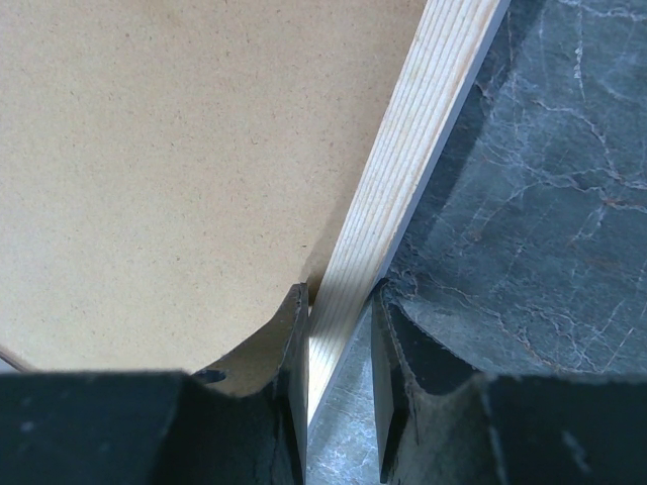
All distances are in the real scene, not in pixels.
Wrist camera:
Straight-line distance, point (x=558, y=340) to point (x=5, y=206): 23.8 cm.
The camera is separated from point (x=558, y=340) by 13.2 cm.
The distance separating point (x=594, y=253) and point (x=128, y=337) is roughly 19.4 cm.
